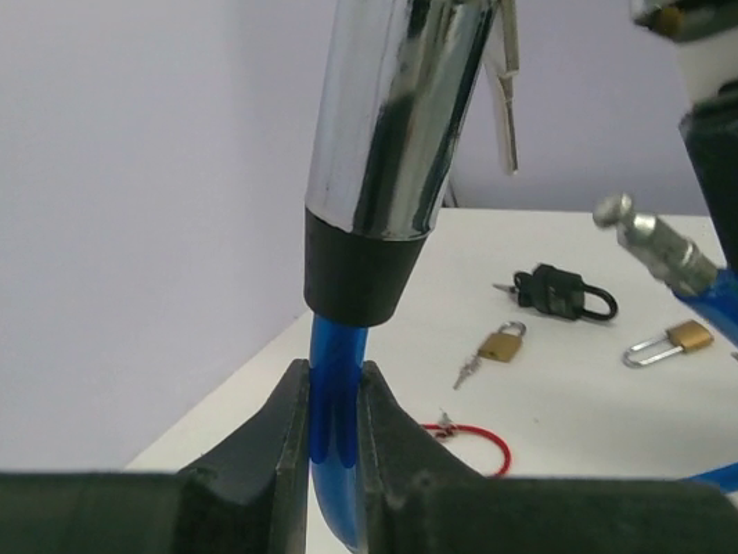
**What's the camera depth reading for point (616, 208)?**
around 11.8 cm

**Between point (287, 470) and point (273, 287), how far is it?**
around 68.2 cm

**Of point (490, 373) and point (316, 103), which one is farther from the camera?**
point (316, 103)

